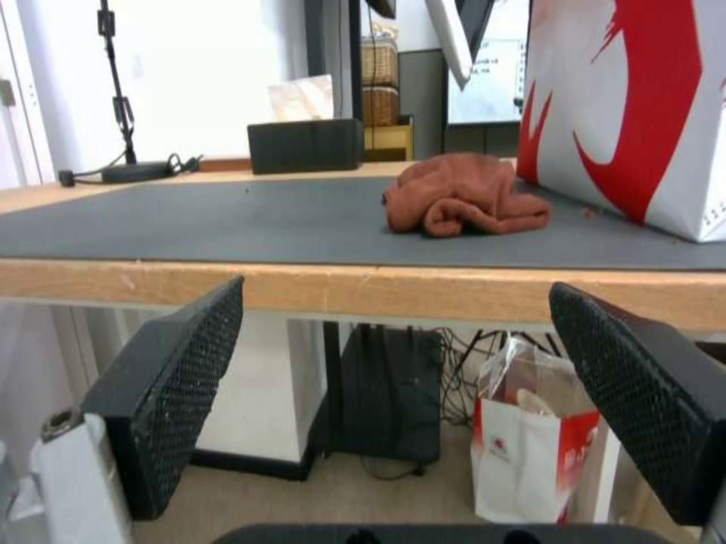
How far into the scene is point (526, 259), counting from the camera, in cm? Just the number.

29.0

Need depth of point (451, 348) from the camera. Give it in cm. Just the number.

163.6

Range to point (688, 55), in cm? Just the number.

28.1

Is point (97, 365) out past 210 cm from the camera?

No

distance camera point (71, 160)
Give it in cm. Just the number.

122.4

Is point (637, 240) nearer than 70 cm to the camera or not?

Yes

